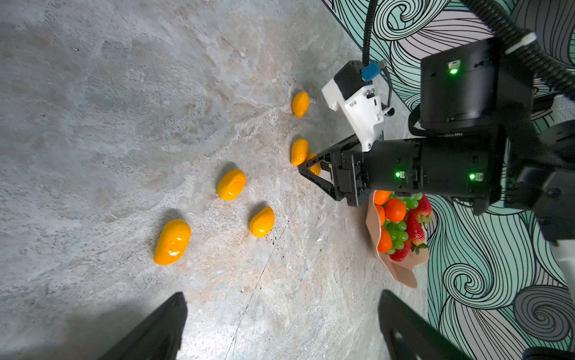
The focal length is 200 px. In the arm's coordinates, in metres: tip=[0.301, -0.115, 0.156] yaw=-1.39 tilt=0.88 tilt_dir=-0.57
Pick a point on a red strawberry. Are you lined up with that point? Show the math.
Red strawberry: pixel (400, 254)
Spot straight below the gripper: (192, 252)
Error right in the image ≈ 0.391 m
Error up in the image ≈ -0.043 m
Image right, in the arm's axes = (cos(yaw), sin(yaw)) = (cos(-1.39), sin(-1.39)) = (0.180, -0.984)
Image up, in the arm's axes = (-sin(yaw), cos(yaw)) = (0.984, 0.180)
Move = error right × image right + error up × image up = 0.391 × (0.180, -0.984) + (-0.043) × (0.984, 0.180) = (0.028, -0.392) m
New position = tip + move = (0.301, -0.115) + (0.028, -0.392) = (0.329, -0.507) m
Distance to move = √(0.028² + (-0.392)²) = 0.393 m
Lined up (within 0.02 m)? 0.393 ≥ 0.02, so no
